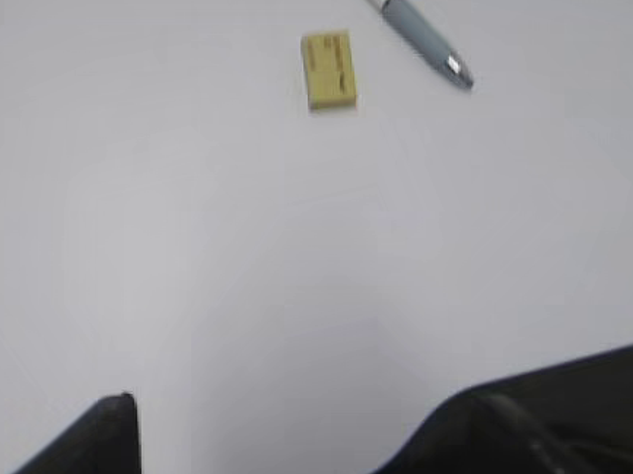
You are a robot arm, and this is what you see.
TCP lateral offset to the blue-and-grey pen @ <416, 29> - right: 2 inches
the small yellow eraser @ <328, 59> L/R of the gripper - right
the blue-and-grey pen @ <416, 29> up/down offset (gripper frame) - up: 2 inches
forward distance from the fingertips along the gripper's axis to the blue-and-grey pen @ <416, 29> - 10 inches
